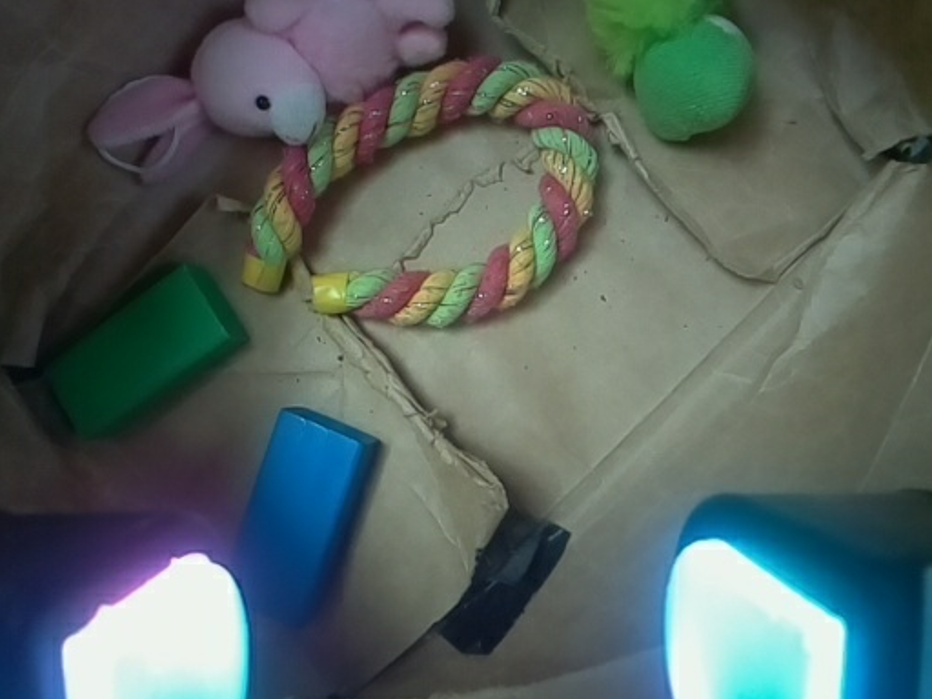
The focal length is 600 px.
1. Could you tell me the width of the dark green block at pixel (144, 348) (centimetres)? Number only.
3.6
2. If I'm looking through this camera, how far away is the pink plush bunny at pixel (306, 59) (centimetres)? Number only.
19.4
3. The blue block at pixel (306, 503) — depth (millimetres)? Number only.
208
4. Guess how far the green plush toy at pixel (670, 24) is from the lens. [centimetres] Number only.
18.2
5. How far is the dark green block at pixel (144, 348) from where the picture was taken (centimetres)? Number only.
21.3
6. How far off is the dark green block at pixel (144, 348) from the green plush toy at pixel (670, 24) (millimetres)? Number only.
208
